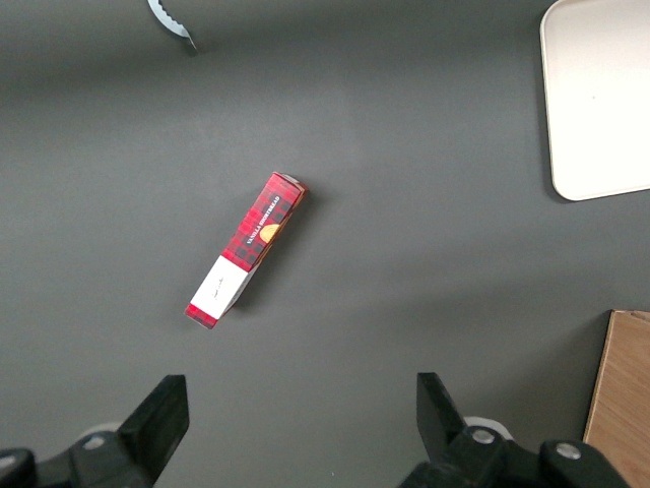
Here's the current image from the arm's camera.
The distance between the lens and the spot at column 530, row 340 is 56.9 centimeters.
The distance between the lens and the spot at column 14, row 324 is 57.7 centimeters.
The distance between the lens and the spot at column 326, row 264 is 55.6 centimeters.
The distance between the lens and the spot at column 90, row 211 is 54.9 centimeters.
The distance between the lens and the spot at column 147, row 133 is 53.0 centimeters.
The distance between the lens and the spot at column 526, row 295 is 55.9 centimeters.
